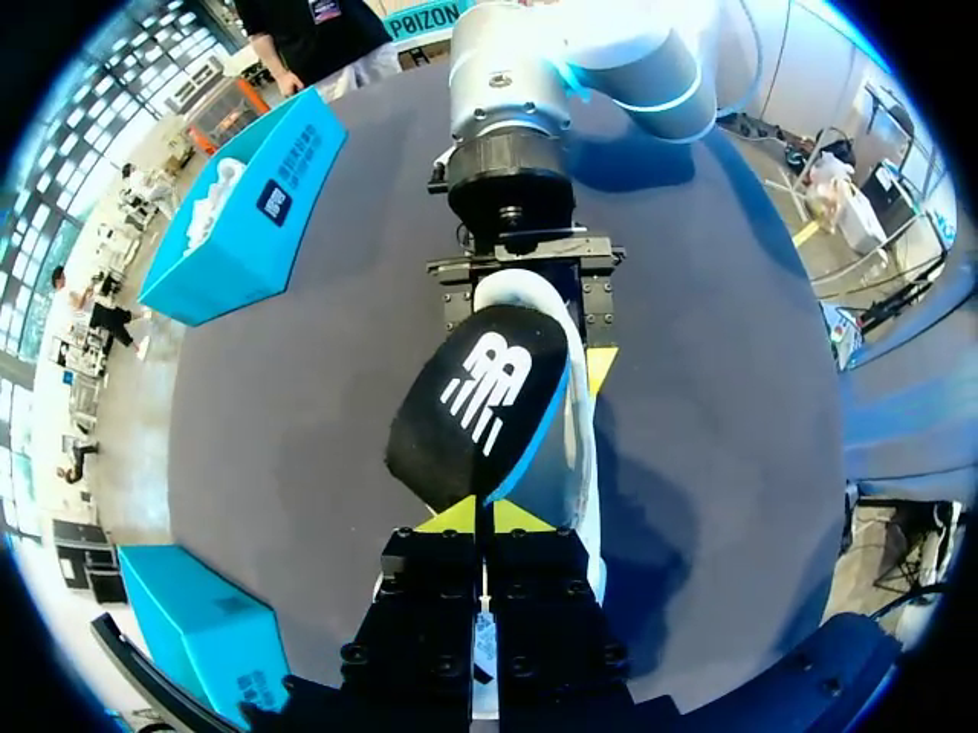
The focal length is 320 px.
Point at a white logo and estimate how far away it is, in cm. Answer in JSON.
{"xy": [497, 365], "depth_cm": 12.0}
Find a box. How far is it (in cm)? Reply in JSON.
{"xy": [242, 263], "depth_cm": 27.9}
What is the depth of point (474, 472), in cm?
10.8
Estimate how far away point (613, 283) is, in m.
0.26
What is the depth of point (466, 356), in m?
0.12
